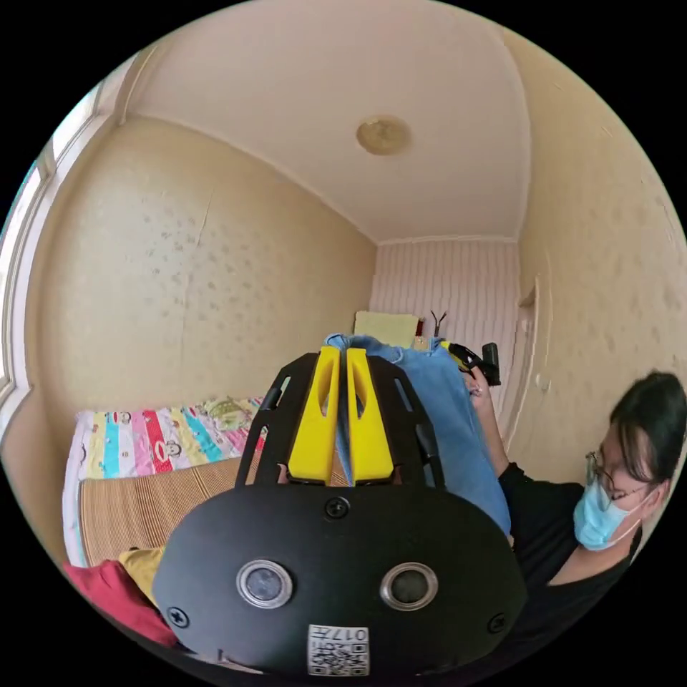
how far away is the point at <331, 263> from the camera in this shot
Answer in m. 3.29
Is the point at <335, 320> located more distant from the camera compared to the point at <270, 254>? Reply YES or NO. YES.
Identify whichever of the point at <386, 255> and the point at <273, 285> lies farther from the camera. point at <386, 255>
